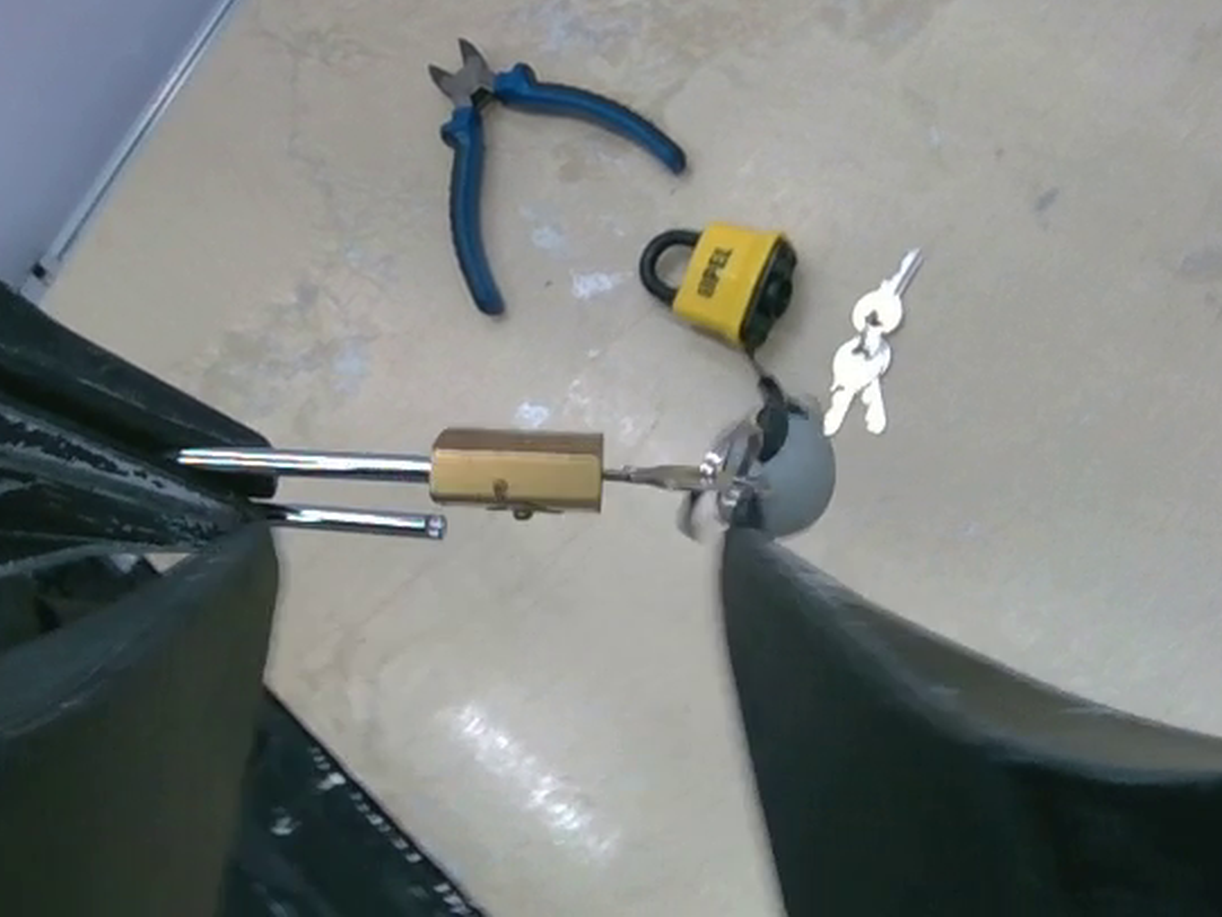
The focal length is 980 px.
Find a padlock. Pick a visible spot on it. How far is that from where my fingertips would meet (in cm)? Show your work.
Where the fingertips would meet: at (497, 562), depth ≈ 14.8 cm
Padlock: at (728, 297), depth ≈ 40.4 cm
Ahead = object depth − fingertip depth = 40.4 − 14.8 = 25.6 cm
Right of the fingertips ≈ 9.1 cm
Down from the fingertips ≈ -6.4 cm
Distance = √(ahead² + right² + down²) = √(25.6² + 9.1² + (-6.4)²) = 27.9 cm
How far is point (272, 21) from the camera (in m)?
0.60
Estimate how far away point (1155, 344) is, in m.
0.36
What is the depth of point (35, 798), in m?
0.07
